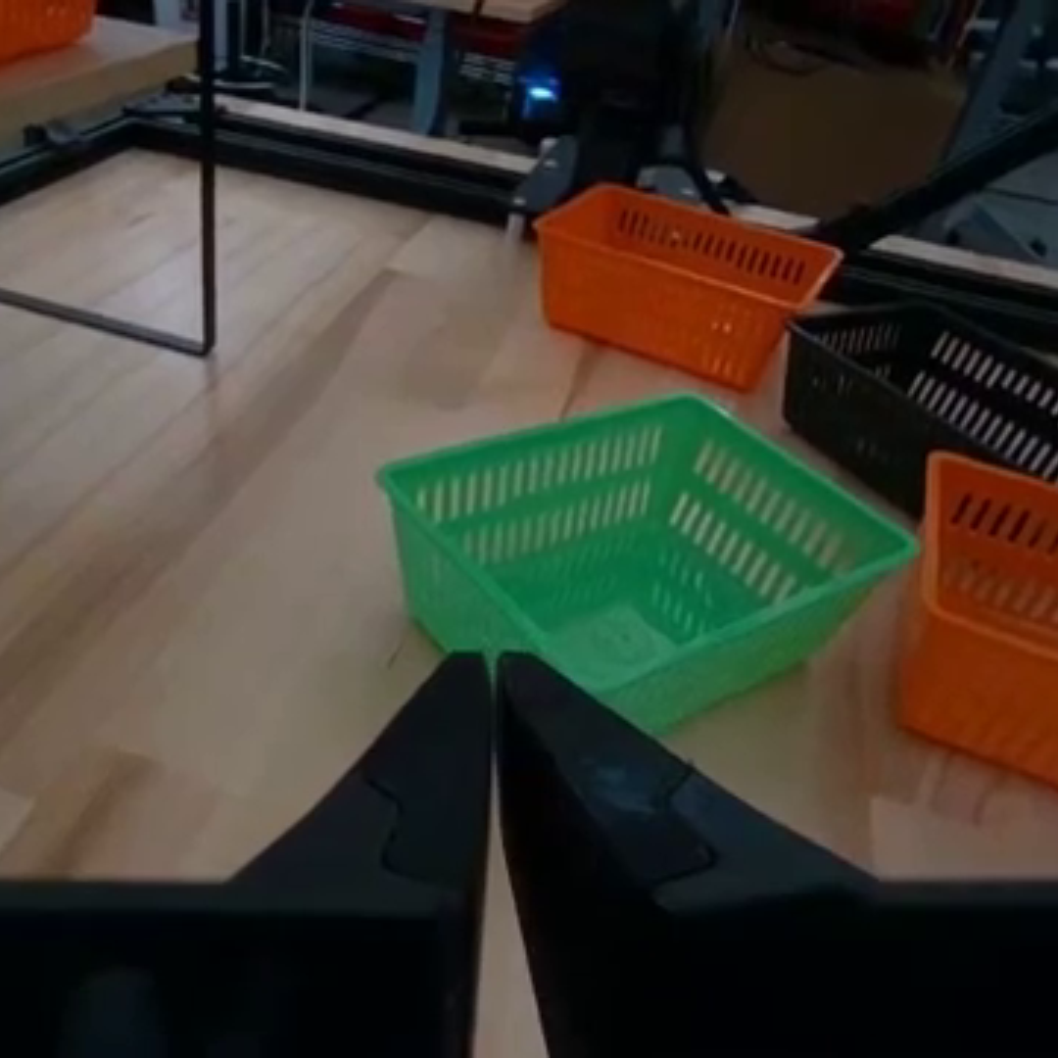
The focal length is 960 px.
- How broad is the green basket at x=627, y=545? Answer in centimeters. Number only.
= 16.0
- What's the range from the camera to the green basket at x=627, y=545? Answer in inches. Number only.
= 15.6
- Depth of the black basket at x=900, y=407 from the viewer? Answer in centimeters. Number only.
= 43.8
